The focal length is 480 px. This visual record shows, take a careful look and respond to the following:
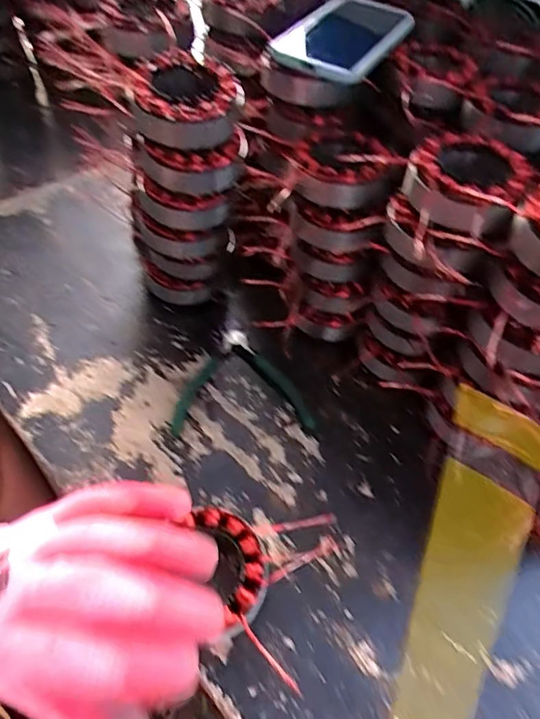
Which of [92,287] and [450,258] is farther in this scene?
[92,287]

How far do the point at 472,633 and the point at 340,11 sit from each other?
0.59m

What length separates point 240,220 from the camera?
567 millimetres

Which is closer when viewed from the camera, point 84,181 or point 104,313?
point 104,313

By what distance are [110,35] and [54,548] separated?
46.0 centimetres

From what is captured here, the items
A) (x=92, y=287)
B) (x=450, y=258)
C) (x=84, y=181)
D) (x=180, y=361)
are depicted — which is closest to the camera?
(x=450, y=258)

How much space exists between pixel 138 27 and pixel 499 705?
62.9cm

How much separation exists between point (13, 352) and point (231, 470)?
0.26m

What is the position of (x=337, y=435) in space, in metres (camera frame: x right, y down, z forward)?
(0.065, 0.073, 0.463)

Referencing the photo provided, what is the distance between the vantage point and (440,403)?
17.94 inches

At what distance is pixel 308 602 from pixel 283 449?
13.1 cm

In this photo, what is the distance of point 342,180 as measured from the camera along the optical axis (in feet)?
1.31

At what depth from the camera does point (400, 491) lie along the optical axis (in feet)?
1.43

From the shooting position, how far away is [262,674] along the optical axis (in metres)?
0.34

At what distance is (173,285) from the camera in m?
0.52

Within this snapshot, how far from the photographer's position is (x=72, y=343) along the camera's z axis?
0.50 meters

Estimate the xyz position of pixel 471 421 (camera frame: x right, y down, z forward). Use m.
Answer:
(0.186, 0.057, 0.443)

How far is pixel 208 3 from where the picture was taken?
505mm

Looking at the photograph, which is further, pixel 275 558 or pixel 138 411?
pixel 138 411

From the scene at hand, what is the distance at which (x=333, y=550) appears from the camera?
38.9cm

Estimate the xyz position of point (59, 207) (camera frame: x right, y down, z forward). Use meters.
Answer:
(-0.270, -0.195, 0.617)

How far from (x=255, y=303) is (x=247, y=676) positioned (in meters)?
0.36

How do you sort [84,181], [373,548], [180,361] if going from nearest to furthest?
[373,548] → [180,361] → [84,181]
